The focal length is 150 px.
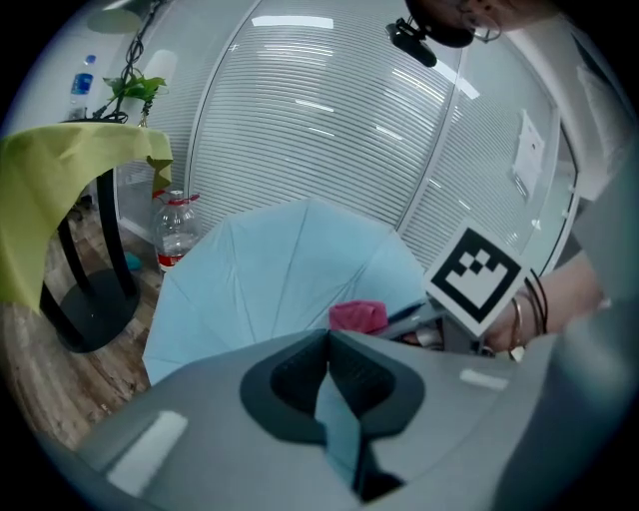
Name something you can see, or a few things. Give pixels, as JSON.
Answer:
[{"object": "yellow-green cover", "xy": [59, 200]}, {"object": "bottle", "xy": [178, 230]}]

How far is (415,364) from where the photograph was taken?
0.176 feet

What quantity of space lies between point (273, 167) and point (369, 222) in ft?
1.672

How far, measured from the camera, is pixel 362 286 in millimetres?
257

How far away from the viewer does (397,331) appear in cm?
13.3

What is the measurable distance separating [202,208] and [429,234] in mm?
1225

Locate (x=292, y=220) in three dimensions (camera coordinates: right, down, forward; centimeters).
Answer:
(-6.8, -8.0, 33.4)

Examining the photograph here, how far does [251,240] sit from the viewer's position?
29.9cm

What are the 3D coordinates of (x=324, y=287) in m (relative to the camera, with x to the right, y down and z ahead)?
(0.005, 0.054, 0.243)

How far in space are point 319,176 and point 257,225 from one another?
0.415 metres

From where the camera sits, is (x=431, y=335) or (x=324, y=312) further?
(x=324, y=312)

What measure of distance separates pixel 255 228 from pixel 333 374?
12.44 inches

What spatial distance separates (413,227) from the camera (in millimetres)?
671

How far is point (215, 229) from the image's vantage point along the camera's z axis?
0.340 m

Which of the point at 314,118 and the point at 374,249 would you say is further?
the point at 314,118

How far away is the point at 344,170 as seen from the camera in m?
0.590

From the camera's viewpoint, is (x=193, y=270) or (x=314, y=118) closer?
(x=193, y=270)

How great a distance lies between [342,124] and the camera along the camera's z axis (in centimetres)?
50.6
